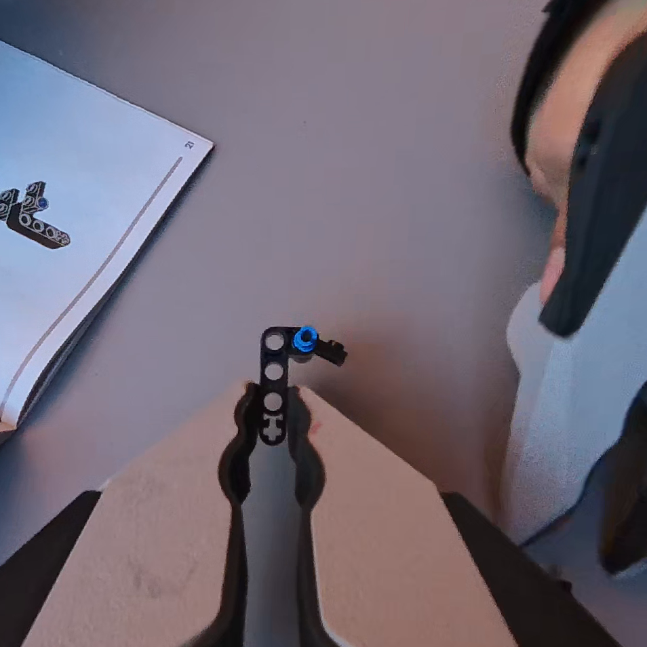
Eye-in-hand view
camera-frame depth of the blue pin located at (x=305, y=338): 14.4 centimeters
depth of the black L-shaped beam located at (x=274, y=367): 14.7 centimeters
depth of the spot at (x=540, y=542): 16.1 centimeters
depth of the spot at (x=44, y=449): 14.6 centimeters
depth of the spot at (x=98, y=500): 8.6 centimeters
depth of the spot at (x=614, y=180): 12.0 centimeters
